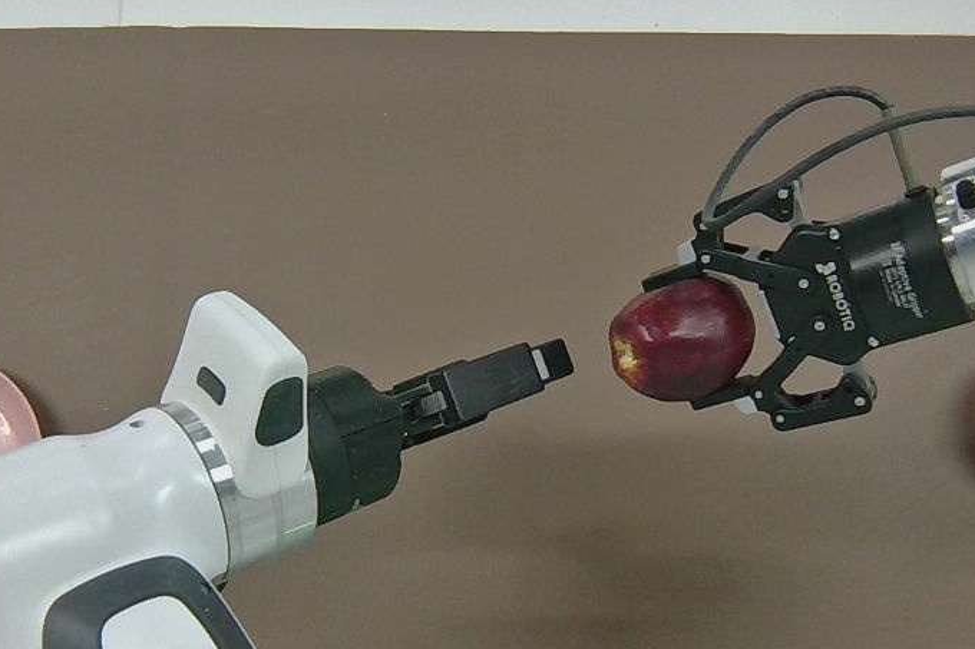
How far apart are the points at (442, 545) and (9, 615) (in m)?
0.498
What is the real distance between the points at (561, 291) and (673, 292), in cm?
33.4
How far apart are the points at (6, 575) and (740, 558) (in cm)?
62.0
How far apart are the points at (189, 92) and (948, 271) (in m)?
0.720
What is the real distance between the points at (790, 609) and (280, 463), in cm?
55.2
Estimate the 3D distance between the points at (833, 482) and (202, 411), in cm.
60.0
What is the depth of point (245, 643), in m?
0.419
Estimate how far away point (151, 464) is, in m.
0.430
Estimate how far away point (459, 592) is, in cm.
85.7
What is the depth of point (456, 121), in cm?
92.3
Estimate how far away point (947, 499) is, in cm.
87.8
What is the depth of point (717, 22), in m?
0.936
